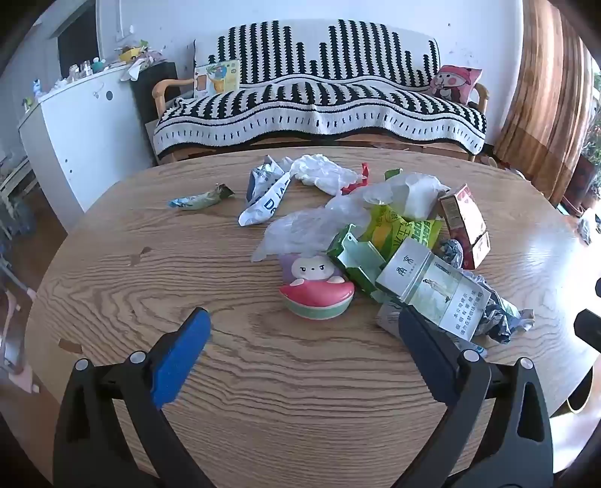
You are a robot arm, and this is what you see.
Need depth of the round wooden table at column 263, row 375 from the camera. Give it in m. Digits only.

0.165

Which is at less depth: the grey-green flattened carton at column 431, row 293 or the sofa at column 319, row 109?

grey-green flattened carton

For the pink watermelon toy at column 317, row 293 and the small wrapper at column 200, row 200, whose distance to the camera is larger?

small wrapper

